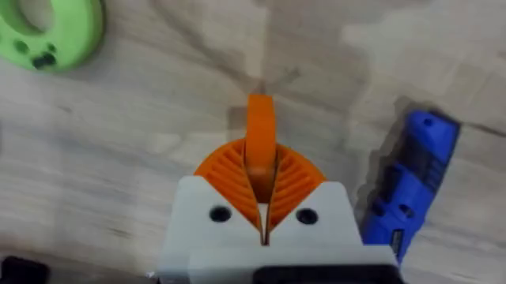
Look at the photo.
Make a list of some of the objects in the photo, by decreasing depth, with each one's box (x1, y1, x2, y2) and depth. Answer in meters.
blue plastic tool: [361, 110, 459, 263], 0.274 m
green plastic ring: [0, 0, 104, 72], 0.213 m

